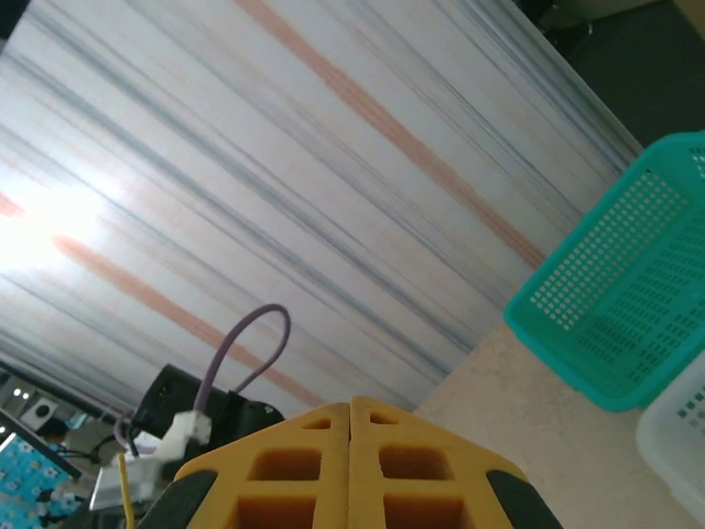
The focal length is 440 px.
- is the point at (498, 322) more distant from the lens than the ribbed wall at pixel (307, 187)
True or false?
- True
